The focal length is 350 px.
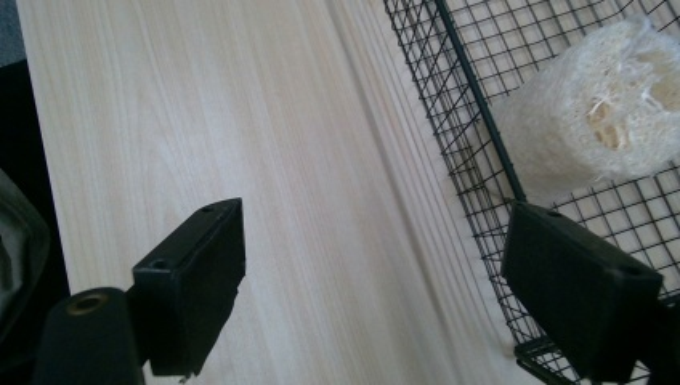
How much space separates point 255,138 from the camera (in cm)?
22.4

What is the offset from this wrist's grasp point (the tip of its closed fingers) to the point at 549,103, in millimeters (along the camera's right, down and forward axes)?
(78, -43, 30)

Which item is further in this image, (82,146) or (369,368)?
(82,146)

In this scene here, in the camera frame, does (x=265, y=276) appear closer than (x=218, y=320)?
No

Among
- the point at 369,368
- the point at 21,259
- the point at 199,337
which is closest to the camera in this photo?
the point at 199,337

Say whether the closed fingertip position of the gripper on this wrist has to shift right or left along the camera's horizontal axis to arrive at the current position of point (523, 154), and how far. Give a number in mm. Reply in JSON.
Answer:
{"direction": "right", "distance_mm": 77}

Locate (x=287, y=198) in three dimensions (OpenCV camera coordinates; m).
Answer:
(-0.032, 0.004, 0.217)

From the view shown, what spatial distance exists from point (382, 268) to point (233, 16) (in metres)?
0.197

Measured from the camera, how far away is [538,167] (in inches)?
6.22

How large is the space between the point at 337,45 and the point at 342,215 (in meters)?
0.115

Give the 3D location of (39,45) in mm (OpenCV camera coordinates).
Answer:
(-207, -101, 239)

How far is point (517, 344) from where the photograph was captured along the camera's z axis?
19.9 centimetres

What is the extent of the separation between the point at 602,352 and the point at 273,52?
231 mm

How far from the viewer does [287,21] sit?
0.783 feet

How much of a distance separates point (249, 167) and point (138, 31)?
0.128m

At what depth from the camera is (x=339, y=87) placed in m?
0.229

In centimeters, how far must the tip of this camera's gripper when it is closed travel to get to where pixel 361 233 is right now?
10.2

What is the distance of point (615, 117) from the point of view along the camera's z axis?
0.139 m

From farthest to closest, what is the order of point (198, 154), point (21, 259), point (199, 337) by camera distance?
point (21, 259) > point (198, 154) > point (199, 337)

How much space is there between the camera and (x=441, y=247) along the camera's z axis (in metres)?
0.210

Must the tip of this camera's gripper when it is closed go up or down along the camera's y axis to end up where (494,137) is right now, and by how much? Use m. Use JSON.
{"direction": "up", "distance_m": 0.028}

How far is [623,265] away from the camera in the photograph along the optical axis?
0.063 meters

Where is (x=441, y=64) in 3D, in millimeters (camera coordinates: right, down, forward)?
(68, -84, 231)

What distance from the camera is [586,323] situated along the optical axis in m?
0.067

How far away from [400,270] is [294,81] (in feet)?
0.456

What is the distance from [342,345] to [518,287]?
0.449 feet
